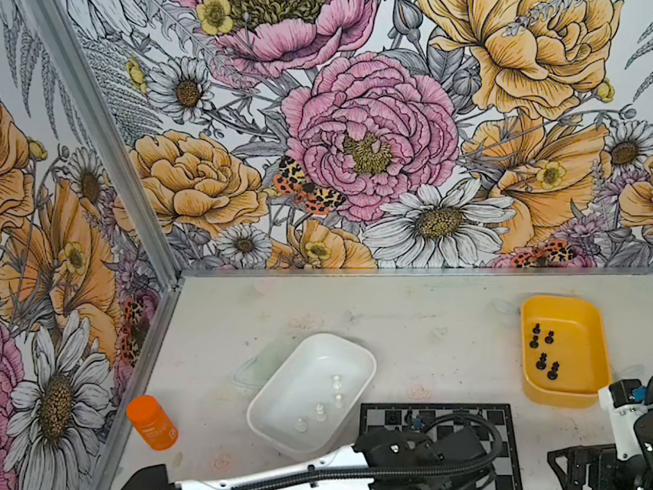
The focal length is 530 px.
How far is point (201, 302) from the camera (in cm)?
120.8
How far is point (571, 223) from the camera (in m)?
1.20
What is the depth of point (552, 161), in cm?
107.0
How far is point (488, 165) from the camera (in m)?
1.07
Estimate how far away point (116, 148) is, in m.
1.01
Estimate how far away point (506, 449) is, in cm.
93.9
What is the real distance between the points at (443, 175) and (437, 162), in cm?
3.6
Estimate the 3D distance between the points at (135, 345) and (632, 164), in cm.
111.1
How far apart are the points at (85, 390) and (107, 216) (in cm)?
33.7
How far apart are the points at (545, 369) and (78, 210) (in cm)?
91.9
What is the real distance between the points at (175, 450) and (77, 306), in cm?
30.8
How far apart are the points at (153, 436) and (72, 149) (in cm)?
52.0
